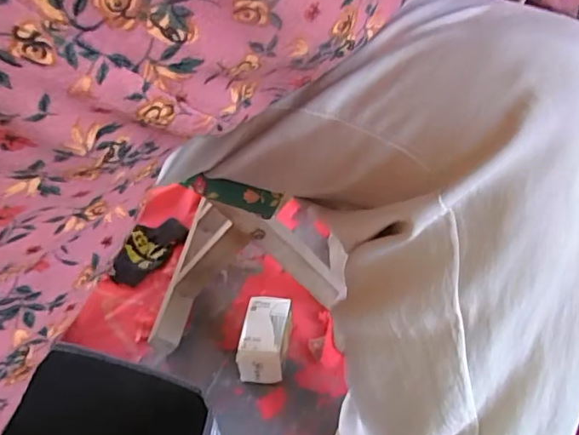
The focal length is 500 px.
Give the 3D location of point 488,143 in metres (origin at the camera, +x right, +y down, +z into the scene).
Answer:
(0.070, -0.026, 0.166)

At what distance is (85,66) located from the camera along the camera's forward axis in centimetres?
14.6

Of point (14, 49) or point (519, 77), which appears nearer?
point (14, 49)

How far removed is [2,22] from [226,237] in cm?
48.4

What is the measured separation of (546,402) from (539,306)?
0.225ft

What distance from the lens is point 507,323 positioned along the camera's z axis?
0.197 metres

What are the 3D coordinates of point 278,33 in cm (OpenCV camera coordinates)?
(-0.3, -6.0, 16.4)

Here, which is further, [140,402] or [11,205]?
[140,402]

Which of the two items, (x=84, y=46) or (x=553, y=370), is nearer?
(x=84, y=46)

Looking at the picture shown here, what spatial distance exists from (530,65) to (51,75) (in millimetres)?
146

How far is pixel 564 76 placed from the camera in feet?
0.512

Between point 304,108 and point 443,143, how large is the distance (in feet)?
0.223

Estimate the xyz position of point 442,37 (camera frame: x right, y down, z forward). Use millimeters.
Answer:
(58, -68, 183)

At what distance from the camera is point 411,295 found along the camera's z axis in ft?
0.695

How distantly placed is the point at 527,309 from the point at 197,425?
0.412 meters

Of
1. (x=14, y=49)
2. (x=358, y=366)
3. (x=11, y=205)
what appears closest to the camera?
(x=14, y=49)

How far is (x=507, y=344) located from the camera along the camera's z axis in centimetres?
20.6

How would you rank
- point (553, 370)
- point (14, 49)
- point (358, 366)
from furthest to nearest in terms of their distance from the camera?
point (358, 366)
point (553, 370)
point (14, 49)

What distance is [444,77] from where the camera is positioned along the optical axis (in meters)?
0.180

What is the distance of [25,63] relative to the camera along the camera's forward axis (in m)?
0.138

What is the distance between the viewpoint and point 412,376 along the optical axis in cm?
24.6

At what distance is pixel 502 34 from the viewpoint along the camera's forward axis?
0.173 metres

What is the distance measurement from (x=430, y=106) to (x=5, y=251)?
170 millimetres
